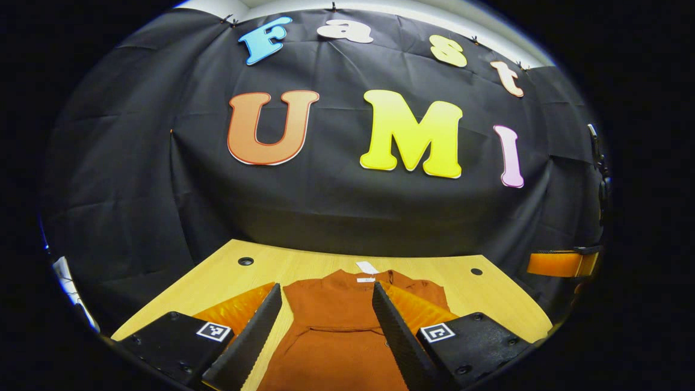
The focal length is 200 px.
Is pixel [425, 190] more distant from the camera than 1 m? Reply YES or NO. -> NO
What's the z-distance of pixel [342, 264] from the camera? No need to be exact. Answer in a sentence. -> Its depth is about 0.59 m.
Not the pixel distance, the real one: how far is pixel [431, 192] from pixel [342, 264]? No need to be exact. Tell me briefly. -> Just about 0.40 m.
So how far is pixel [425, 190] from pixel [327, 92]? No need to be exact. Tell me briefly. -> Roughly 0.48 m in a straight line.
